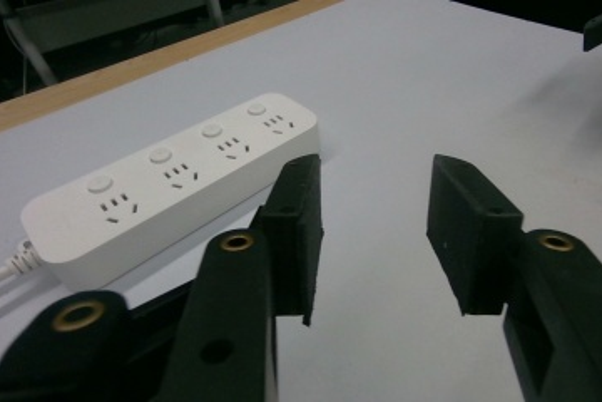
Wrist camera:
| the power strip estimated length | 19.6 cm |
